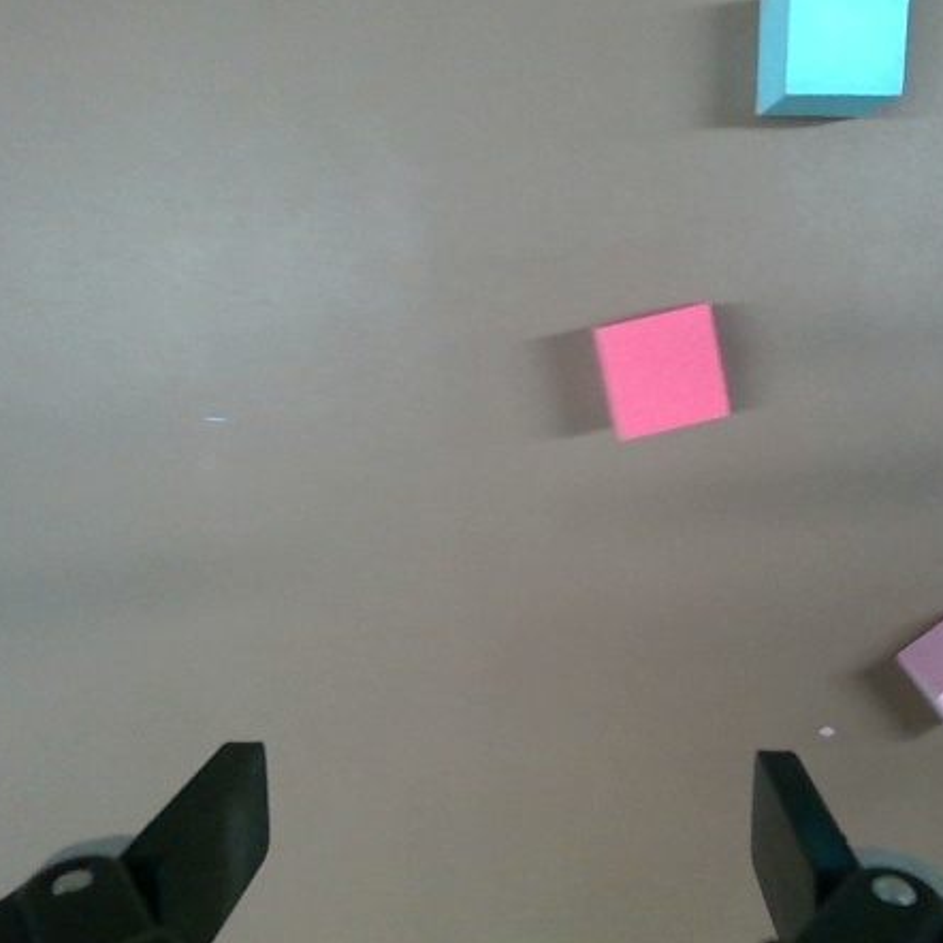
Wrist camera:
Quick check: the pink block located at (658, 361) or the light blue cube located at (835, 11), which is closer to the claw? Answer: The pink block.
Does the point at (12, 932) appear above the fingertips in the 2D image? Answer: No.
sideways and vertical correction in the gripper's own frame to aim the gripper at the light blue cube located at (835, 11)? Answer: Right 5.5 inches; up 10.5 inches.
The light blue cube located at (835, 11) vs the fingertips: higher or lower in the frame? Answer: Higher.
